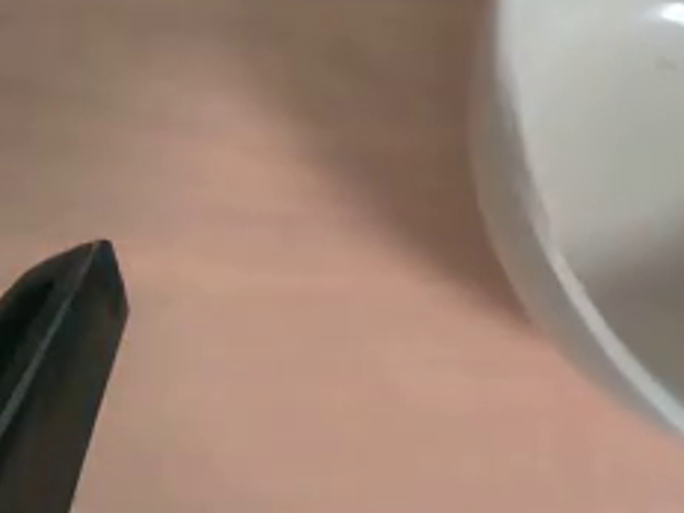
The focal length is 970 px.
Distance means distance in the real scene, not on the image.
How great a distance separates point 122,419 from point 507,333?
0.094 meters

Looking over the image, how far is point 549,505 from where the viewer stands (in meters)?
0.234

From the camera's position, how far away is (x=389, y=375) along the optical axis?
232 millimetres

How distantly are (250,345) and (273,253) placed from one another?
2.2 centimetres

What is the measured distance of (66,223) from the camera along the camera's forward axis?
0.221m

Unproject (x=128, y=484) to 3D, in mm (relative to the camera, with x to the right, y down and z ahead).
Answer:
(-48, 52, 219)

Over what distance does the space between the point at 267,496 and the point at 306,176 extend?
0.249ft

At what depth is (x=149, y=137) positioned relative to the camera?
0.742ft

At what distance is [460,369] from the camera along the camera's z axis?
0.772ft

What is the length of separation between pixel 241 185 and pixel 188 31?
3.7cm

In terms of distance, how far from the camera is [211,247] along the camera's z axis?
227mm

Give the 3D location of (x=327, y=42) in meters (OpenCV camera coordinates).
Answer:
(-0.003, -0.051, 0.236)

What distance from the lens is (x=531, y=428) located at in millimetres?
237

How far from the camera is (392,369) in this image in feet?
0.763

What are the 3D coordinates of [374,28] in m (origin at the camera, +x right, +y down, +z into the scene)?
(0.008, -0.055, 0.239)

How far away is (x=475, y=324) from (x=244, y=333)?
0.057 m

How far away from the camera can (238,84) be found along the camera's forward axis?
23.1cm
